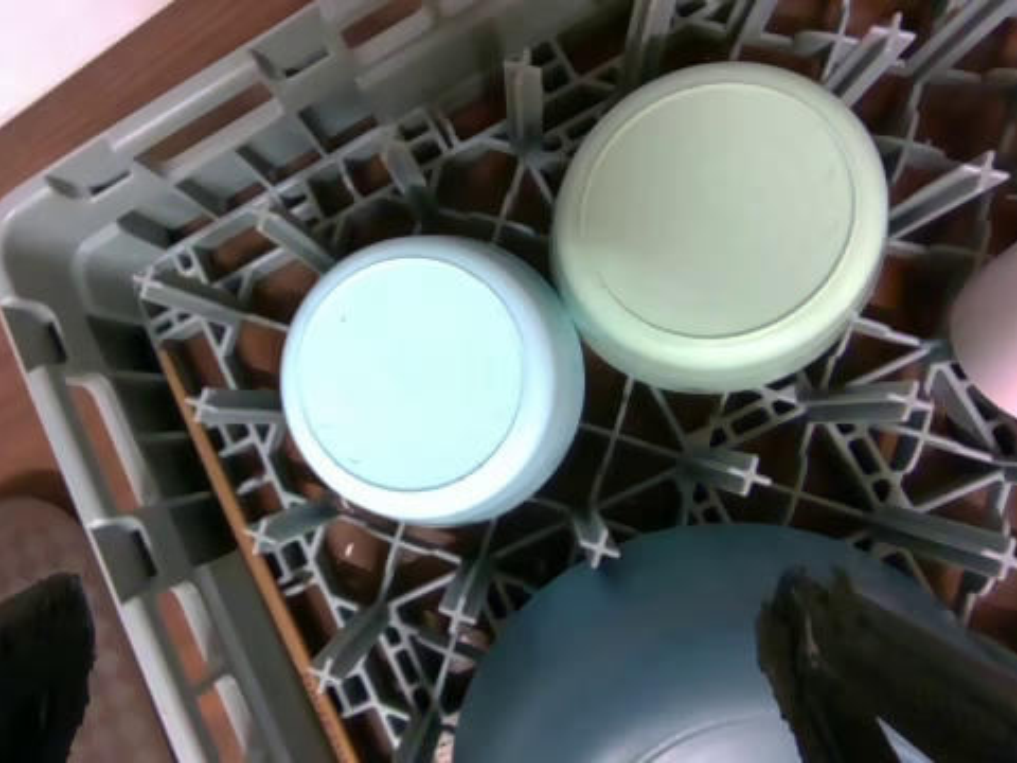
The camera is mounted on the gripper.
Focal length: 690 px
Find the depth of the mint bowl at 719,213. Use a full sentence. The distance from the camera to the mint bowl at 719,213 is 21.6cm.
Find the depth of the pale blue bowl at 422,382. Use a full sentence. The distance from the camera to the pale blue bowl at 422,382 is 23.4cm.
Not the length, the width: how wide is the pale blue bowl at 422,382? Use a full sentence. The physical width of the pale blue bowl at 422,382 comes out to 10.7cm.
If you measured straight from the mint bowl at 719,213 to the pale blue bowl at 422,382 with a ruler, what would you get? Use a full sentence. Measured point to point, the mint bowl at 719,213 and the pale blue bowl at 422,382 are 10.9cm apart.
